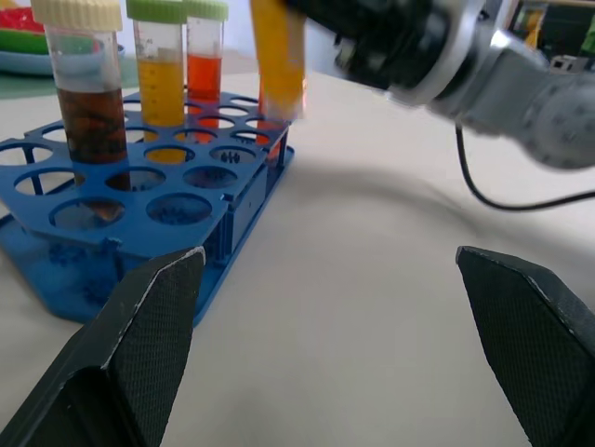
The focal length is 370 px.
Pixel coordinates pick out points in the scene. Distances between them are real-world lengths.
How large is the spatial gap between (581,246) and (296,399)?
262 mm

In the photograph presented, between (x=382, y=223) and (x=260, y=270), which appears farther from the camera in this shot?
(x=382, y=223)

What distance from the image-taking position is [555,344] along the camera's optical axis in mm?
65

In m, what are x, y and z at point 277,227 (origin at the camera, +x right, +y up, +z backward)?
(-0.014, -0.002, -0.246)

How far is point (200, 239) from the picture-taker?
0.494ft

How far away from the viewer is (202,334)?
0.534ft

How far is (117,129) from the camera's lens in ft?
0.63

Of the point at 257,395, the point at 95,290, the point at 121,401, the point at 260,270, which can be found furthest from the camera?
the point at 260,270

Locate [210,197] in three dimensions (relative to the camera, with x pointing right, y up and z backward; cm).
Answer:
(-4.3, 1.3, -17.9)

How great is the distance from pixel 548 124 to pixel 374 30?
0.12 m

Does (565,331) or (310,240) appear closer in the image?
(565,331)

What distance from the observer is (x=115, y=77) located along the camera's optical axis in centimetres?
18.0

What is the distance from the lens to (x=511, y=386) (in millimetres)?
78

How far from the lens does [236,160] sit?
0.796 feet

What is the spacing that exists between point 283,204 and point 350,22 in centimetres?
12.8

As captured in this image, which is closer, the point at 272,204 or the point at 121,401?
the point at 121,401

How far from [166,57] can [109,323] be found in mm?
217

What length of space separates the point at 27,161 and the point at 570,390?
0.841ft

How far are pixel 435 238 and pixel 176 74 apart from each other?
8.23 inches

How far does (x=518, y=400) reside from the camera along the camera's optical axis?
7.6 centimetres

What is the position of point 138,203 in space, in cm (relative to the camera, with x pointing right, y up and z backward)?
(-7.3, 0.9, -16.8)

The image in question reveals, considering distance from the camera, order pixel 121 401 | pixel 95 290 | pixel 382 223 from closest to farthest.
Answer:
pixel 121 401, pixel 95 290, pixel 382 223

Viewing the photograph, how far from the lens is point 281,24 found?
20.0cm
